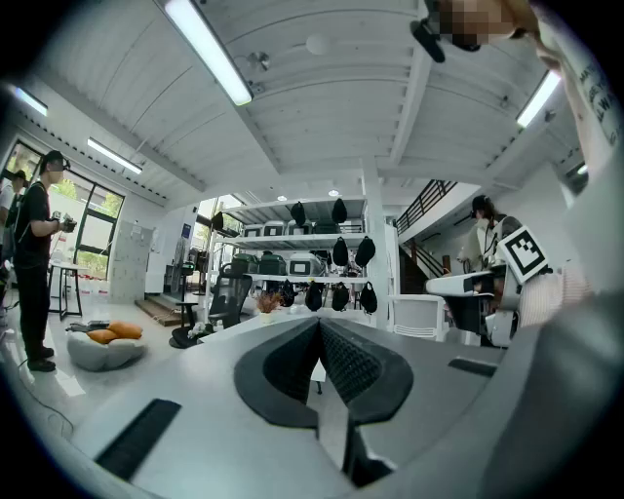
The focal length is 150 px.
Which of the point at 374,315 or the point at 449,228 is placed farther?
the point at 449,228

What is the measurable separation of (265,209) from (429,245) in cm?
639.6

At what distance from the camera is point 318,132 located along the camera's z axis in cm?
172.1

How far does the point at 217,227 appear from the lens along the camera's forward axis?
175.0 centimetres

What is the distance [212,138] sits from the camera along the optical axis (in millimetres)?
1643

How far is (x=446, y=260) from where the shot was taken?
331.1cm

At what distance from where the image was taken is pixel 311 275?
147.8 centimetres

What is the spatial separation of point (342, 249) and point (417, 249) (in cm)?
577.2

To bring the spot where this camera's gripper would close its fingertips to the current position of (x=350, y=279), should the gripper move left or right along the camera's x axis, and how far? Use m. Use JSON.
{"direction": "right", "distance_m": 0.324}

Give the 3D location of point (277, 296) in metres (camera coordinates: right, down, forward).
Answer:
(-0.300, 0.382, 1.143)

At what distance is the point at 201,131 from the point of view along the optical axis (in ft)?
4.794

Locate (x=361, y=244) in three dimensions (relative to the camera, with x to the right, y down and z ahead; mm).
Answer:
(430, -52, 1316)

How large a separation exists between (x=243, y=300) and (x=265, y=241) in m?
0.679

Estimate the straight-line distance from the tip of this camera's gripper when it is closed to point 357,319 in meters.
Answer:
1.474

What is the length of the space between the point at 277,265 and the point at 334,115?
6.556 ft

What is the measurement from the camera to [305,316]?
137.6cm

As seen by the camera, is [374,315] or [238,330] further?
[374,315]

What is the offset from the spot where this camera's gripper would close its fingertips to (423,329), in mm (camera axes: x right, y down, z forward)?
(912, 625, 873)

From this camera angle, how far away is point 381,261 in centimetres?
159.1

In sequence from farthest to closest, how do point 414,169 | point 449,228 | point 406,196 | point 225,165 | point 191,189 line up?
point 406,196
point 449,228
point 191,189
point 225,165
point 414,169

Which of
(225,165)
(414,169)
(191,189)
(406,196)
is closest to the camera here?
(414,169)

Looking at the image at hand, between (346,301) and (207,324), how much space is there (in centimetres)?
132.2

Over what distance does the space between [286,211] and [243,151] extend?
134.9cm

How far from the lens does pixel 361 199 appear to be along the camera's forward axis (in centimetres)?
147.8

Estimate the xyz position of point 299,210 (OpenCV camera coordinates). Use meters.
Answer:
(-0.153, -0.417, 1.506)

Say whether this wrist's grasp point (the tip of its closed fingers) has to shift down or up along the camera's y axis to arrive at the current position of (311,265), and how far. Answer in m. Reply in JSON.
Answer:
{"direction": "down", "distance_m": 0.109}

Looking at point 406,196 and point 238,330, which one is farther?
point 406,196
